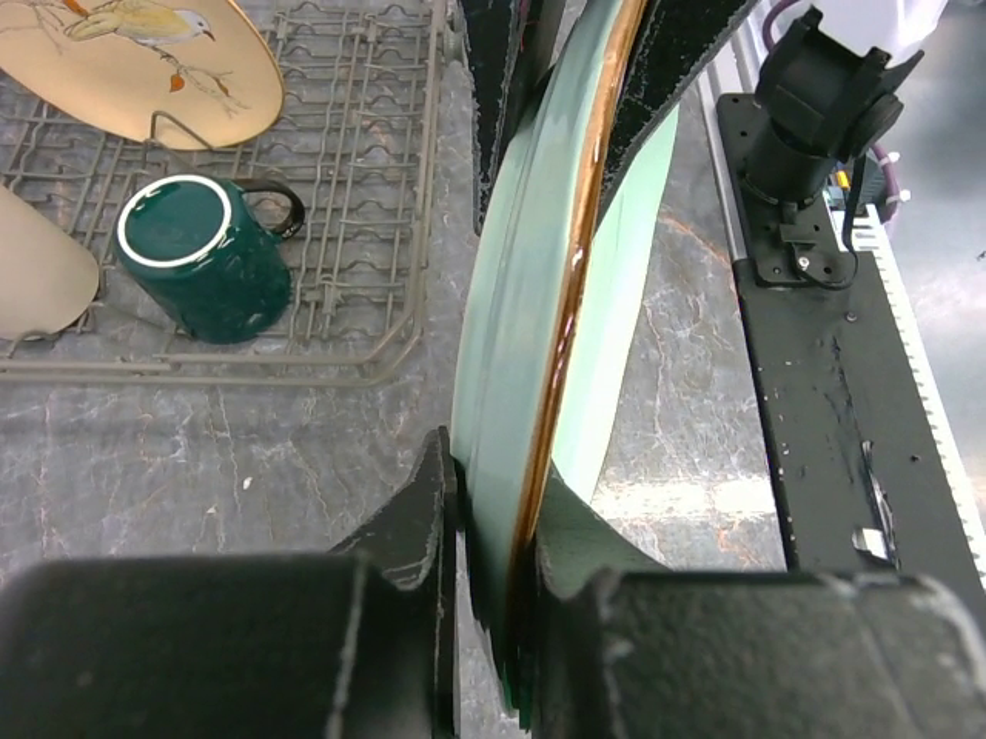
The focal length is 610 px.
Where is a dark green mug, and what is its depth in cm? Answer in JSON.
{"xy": [193, 245], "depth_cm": 36.2}
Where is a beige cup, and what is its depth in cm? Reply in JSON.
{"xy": [50, 276], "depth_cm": 40.6}
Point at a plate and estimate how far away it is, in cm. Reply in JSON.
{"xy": [114, 62], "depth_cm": 44.2}
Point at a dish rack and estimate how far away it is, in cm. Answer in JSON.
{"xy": [350, 145], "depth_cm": 51.6}
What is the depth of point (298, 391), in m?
0.426
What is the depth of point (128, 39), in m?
0.426
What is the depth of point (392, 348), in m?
0.441
